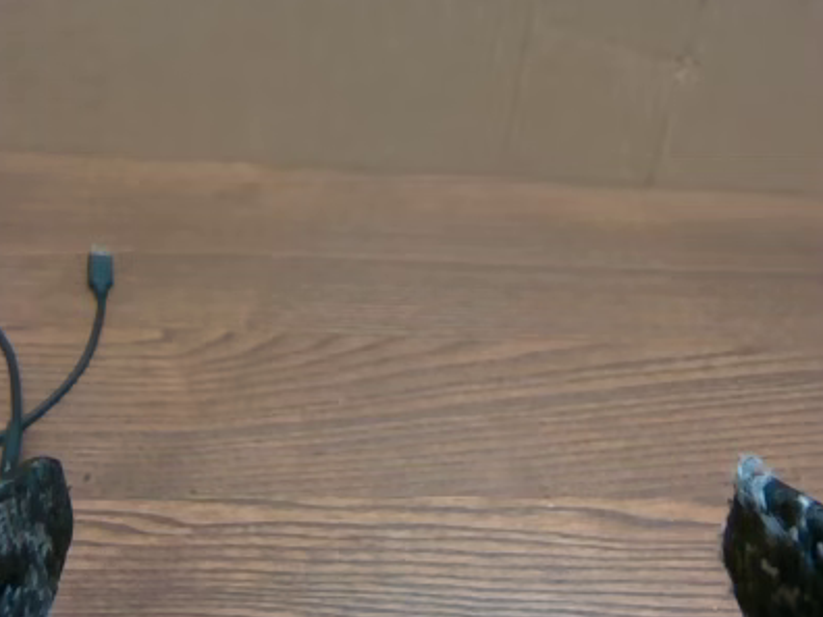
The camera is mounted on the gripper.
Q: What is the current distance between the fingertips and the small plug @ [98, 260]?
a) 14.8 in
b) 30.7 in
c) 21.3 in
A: a)
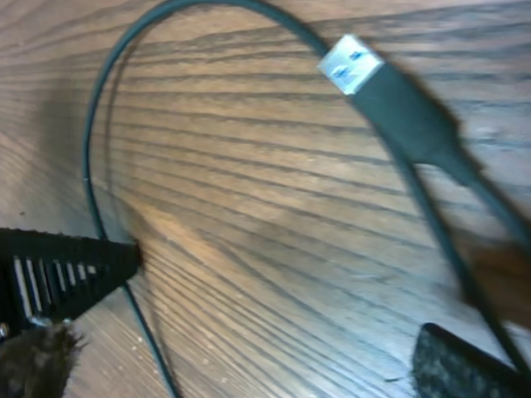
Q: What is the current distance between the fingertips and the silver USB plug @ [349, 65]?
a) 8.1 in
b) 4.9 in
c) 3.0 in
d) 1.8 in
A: c)
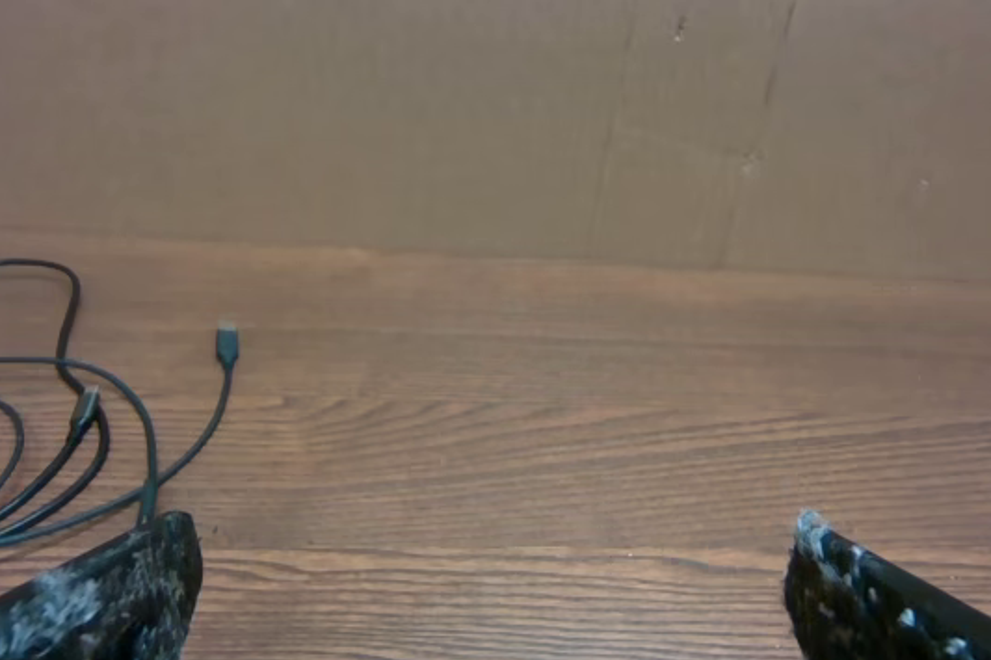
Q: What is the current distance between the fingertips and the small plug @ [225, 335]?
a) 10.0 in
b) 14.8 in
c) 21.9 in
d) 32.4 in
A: b)
